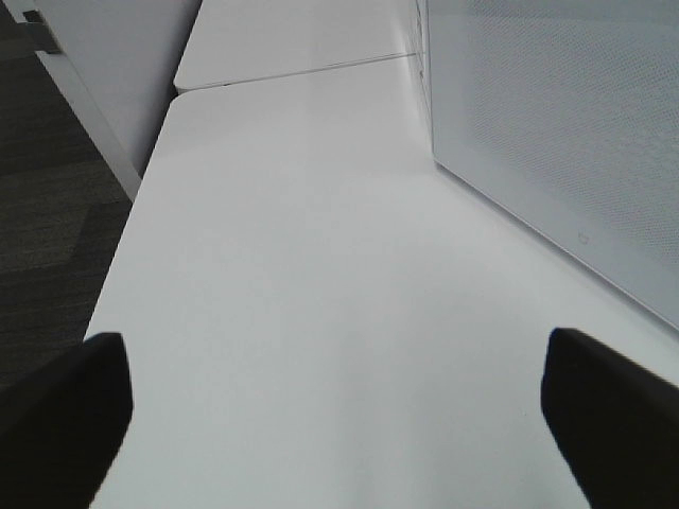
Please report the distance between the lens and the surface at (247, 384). approx. 0.404 m
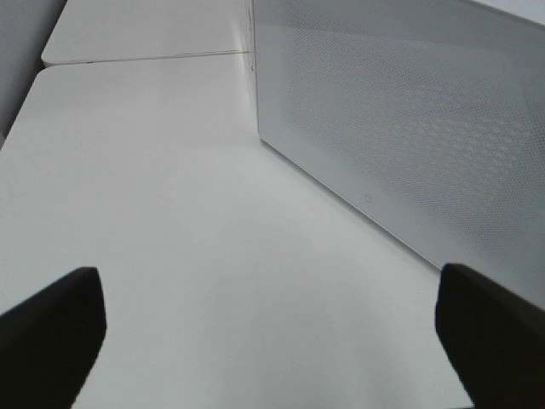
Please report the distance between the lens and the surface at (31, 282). approx. 0.416 m
